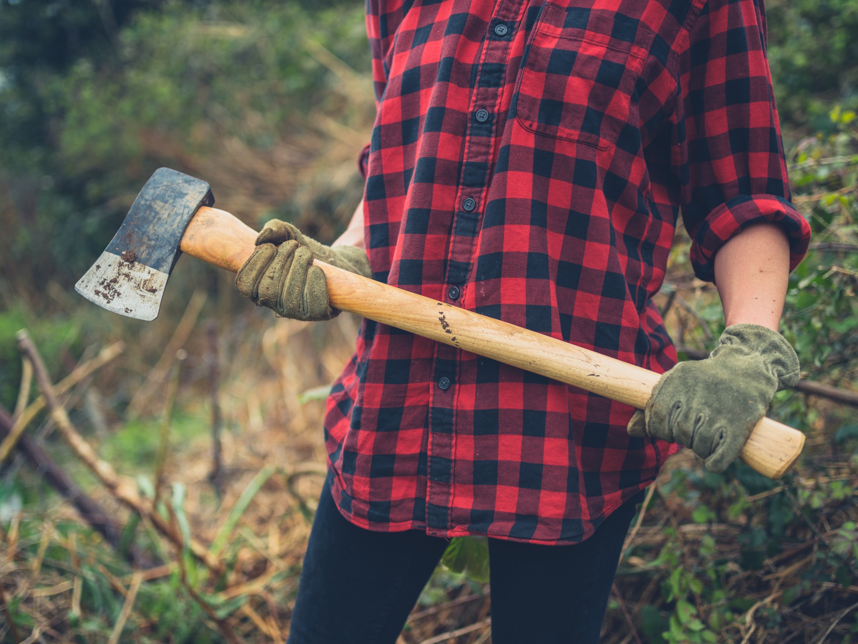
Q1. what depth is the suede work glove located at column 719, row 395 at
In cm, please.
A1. Around 56.5 cm.

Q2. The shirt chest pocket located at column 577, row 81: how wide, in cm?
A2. Somewhere near 12.3 cm.

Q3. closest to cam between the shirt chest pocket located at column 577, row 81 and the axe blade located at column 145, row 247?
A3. It's the shirt chest pocket.

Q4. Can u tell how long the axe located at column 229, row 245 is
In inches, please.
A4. close to 27.6 in

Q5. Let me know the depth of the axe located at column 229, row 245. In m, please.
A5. The camera is 0.670 m from the axe located at column 229, row 245.

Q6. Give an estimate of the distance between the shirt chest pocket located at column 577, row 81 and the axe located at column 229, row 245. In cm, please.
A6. Roughly 36.8 cm in a straight line.

